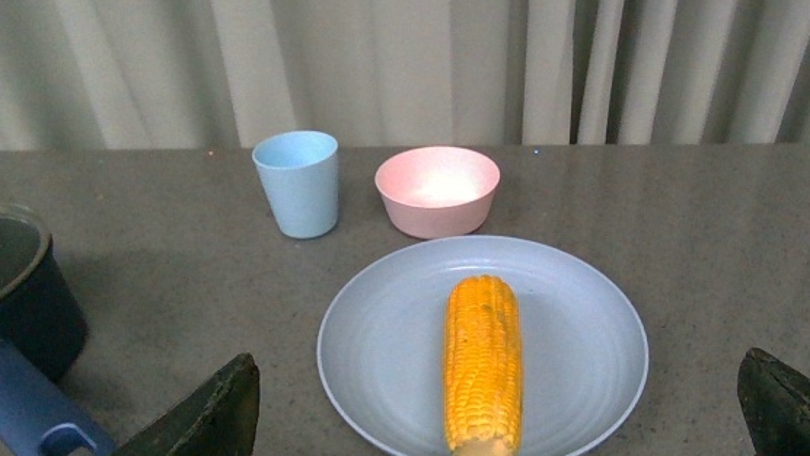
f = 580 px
direction to move the pot seen at (32,316) to reach the plate seen at (379,350), left or right: right
The horizontal direction the corn must move in the image to reach the pot seen at (32,316) is left.
